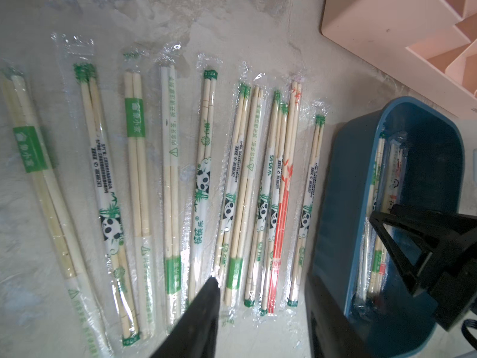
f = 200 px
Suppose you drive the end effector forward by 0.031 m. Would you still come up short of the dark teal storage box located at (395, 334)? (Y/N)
Y.
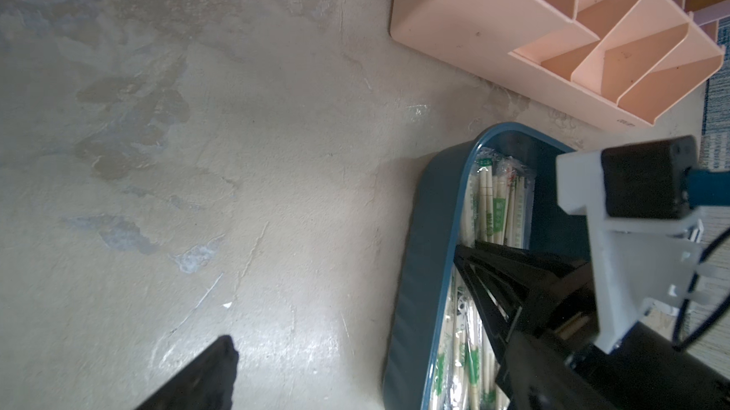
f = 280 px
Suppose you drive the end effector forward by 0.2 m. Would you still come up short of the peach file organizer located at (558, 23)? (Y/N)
N.
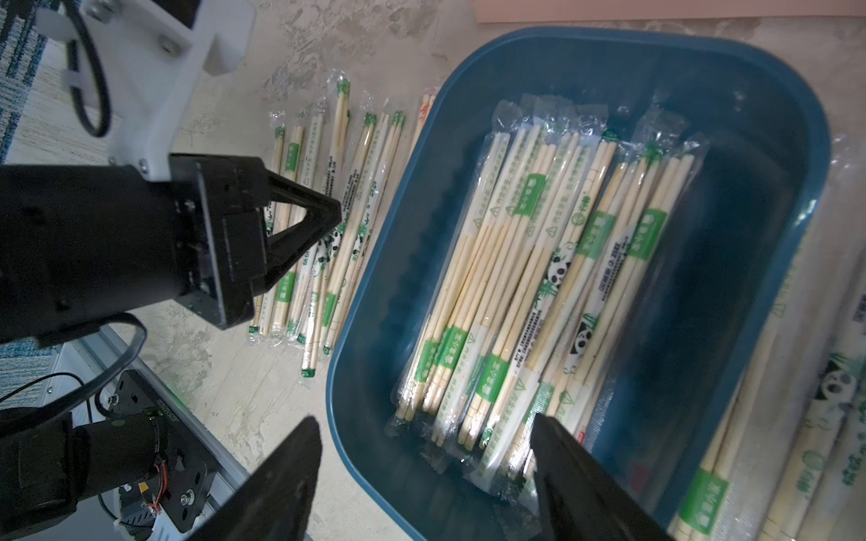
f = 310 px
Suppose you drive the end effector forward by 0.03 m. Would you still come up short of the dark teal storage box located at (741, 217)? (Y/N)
Y.
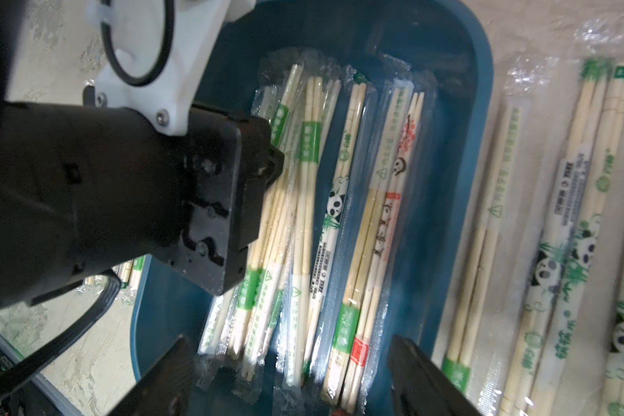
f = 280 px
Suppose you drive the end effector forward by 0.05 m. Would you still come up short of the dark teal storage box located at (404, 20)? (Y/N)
Y.
